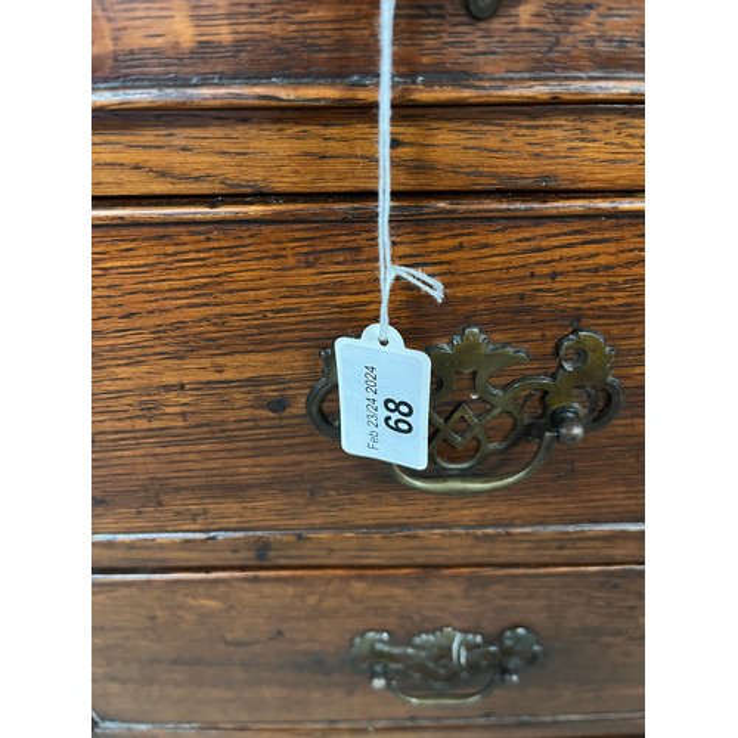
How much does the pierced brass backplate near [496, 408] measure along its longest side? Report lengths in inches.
Around 4.7 inches, longest side.
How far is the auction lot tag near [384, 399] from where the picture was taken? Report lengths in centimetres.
47.2 centimetres or so.
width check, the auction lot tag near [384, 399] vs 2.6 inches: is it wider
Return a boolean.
false
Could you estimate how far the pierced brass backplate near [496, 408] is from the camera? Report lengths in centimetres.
The camera is 49.4 centimetres from the pierced brass backplate near [496, 408].
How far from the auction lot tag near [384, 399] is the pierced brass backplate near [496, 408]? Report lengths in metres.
About 0.051 metres, straight-line.
